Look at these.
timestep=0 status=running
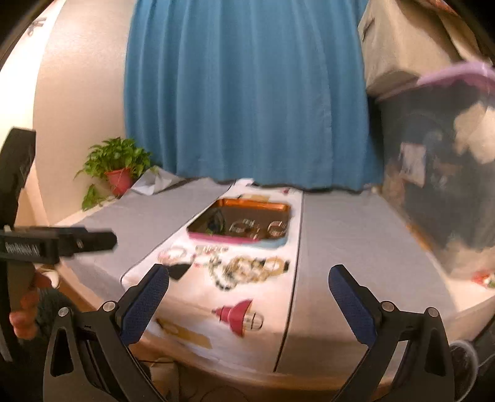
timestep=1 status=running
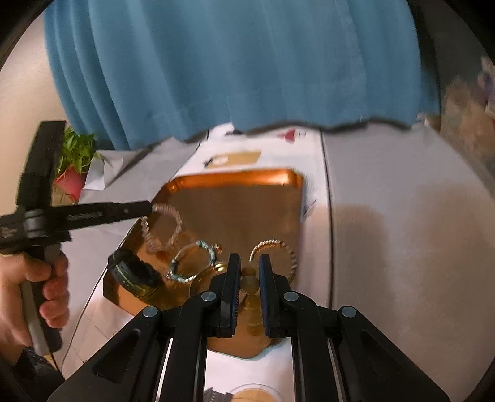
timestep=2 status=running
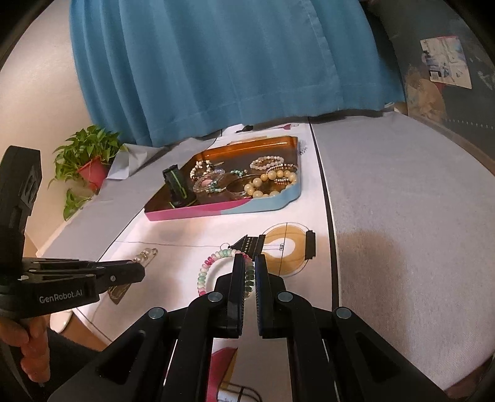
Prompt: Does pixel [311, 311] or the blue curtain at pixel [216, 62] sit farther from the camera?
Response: the blue curtain at pixel [216, 62]

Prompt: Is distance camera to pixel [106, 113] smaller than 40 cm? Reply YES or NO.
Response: NO

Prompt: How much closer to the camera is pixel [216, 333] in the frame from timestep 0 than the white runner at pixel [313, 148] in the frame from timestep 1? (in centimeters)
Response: 8.9 cm

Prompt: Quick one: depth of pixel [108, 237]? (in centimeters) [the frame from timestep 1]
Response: 30.3 cm

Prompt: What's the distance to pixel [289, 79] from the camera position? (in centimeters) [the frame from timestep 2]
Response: 44.9 cm

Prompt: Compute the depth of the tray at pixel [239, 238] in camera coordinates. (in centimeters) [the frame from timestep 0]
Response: 45.7 cm

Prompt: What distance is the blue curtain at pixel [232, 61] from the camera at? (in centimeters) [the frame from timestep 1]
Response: 31.6 cm

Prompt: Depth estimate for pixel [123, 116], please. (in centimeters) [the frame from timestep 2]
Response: 66.0 cm

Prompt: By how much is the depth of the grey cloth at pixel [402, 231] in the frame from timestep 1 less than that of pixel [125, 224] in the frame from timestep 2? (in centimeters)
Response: 13.8 cm

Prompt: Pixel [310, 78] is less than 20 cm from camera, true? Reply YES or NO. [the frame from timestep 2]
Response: NO

